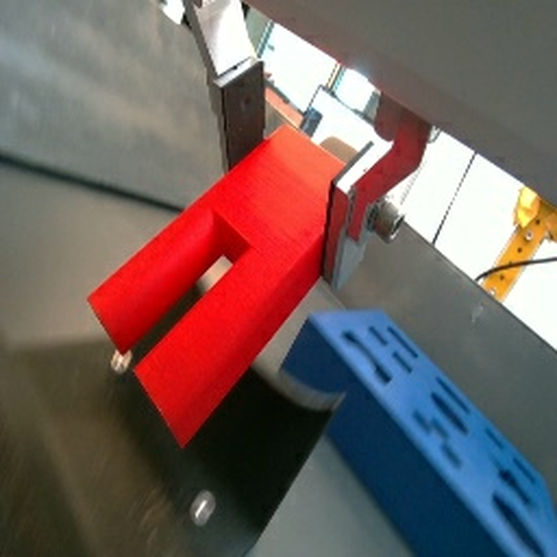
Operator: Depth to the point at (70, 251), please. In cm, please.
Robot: The depth is 24.7 cm.
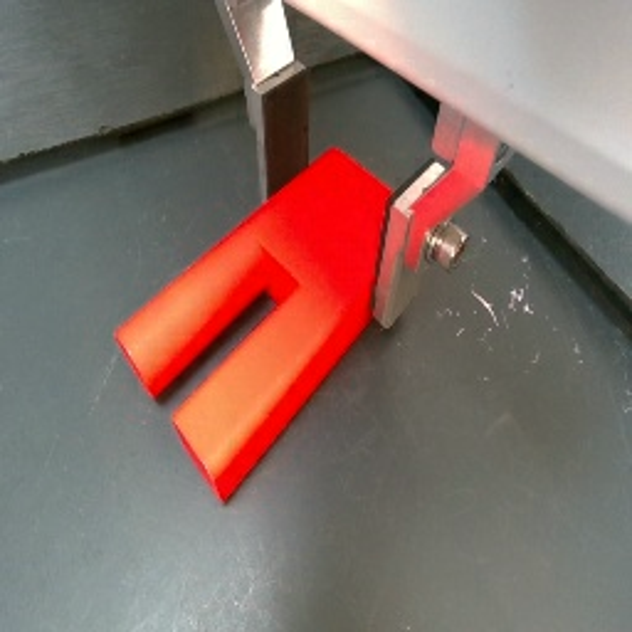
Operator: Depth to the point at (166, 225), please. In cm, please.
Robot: The depth is 16.3 cm.
